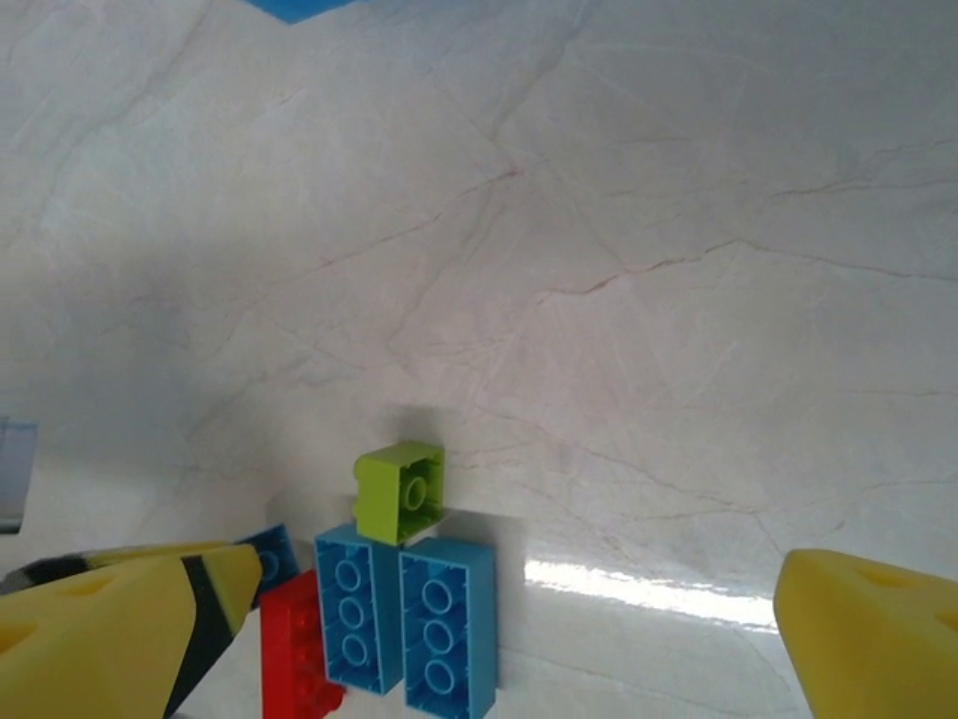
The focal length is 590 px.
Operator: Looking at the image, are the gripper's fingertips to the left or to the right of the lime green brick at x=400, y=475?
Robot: right
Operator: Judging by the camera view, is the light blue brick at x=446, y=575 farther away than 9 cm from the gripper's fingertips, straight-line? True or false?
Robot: True.
